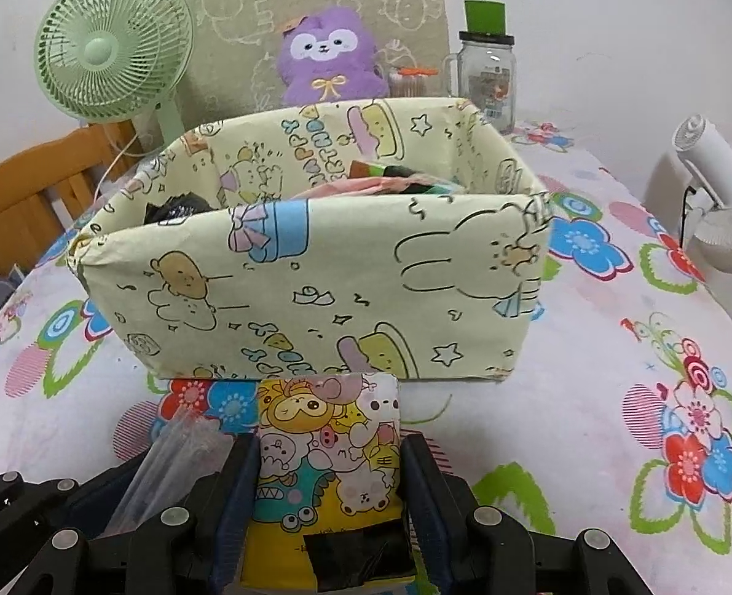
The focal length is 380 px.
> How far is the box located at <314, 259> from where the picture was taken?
Approximately 12.5 cm
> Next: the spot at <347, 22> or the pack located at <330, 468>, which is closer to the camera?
The pack located at <330, 468>
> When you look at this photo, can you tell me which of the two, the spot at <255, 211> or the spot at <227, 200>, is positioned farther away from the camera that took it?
The spot at <227, 200>
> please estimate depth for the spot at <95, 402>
Approximately 18.2 cm
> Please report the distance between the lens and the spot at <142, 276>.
Approximately 12.8 cm
